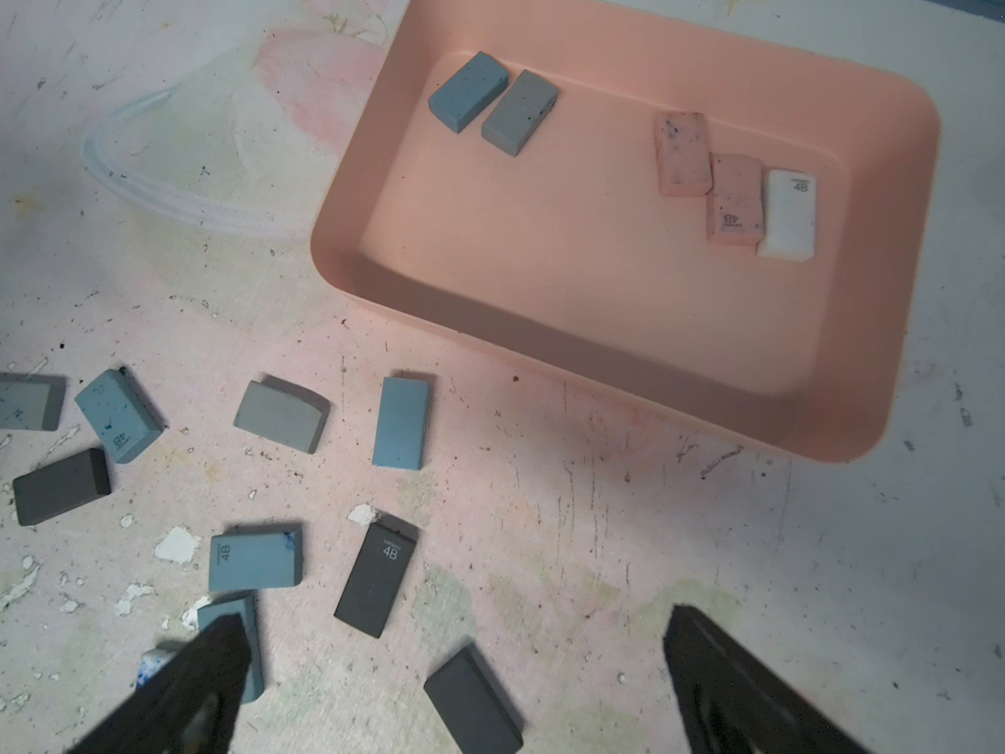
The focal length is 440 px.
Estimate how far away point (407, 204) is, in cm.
26.5
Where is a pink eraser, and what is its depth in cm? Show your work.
Pixel: (683, 149)
Edges: (679, 112), (686, 195)
Apparent size = √((686 - 679)² + (195 - 112)²) = 83 px
Physical size ≈ 4.8 cm
Depth = focal length · physical size / apparent size = 440 · 4.8 / 83 = 25.4 cm
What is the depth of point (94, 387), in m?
0.245
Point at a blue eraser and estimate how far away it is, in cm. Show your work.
Pixel: (476, 84)
Edges: (439, 119), (498, 63)
Apparent size = √((498 - 439)² + (119 - 63)²) = 81 px
Physical size ≈ 5.0 cm
Depth = focal length · physical size / apparent size = 440 · 5.0 / 81 = 27.2 cm
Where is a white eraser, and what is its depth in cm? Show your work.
Pixel: (790, 192)
Edges: (784, 259), (794, 171)
Apparent size = √((794 - 784)² + (259 - 171)²) = 89 px
Physical size ≈ 4.8 cm
Depth = focal length · physical size / apparent size = 440 · 4.8 / 89 = 23.7 cm
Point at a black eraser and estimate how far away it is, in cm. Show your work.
Pixel: (377, 574)
Edges: (351, 569), (398, 589)
Apparent size = √((398 - 351)² + (589 - 569)²) = 51 px
Physical size ≈ 2.5 cm
Depth = focal length · physical size / apparent size = 440 · 2.5 / 51 = 21.6 cm
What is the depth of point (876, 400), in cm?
19.6
